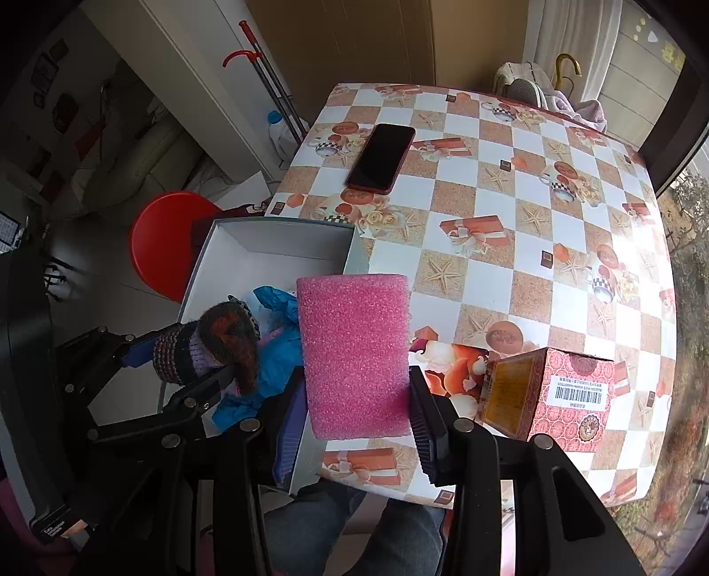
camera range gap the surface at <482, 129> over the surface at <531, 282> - 78 millimeters
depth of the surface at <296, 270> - 384 millimeters
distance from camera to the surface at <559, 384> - 152 millimeters
